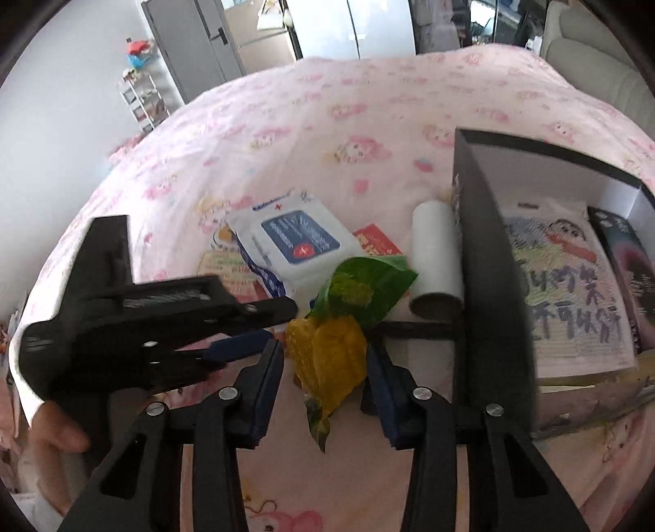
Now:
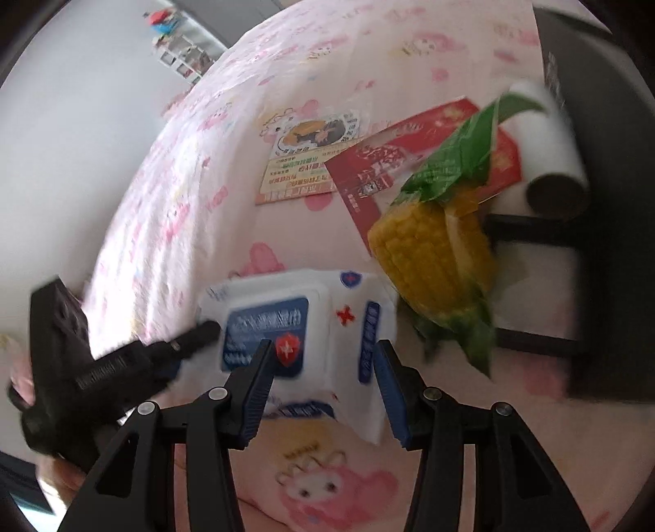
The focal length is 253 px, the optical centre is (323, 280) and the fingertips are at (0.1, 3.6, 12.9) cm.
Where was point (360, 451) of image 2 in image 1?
[287, 498]
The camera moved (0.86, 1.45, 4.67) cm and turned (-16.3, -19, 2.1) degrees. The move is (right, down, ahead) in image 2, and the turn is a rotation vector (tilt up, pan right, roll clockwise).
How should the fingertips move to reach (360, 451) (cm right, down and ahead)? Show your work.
Match in image 1: (287, 498)
Lens distortion: too large to triangulate
Estimated depth ≈ 11.3 cm
Right of the camera ≈ 2.0 cm
Down from the camera ≈ 9.3 cm
From the fingertips = (right, down, depth) - fingertips = (2.0, 9.3, 11.3) - (0.1, 3.6, 12.9) = (1.9, 5.7, -1.6) cm
Between the fingers? no
